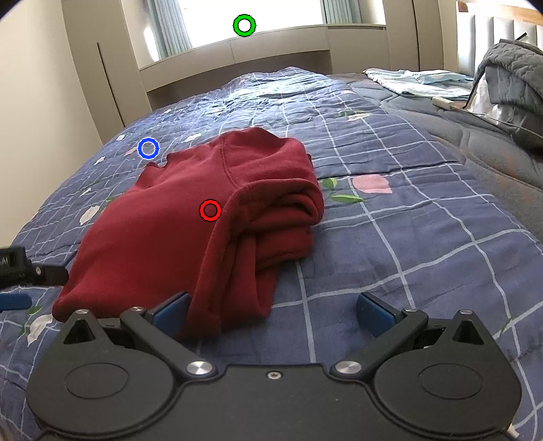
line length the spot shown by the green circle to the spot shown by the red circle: 2291 mm.
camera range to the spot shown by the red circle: 183 mm.
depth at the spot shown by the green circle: 1626 mm.
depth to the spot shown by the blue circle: 575 mm.
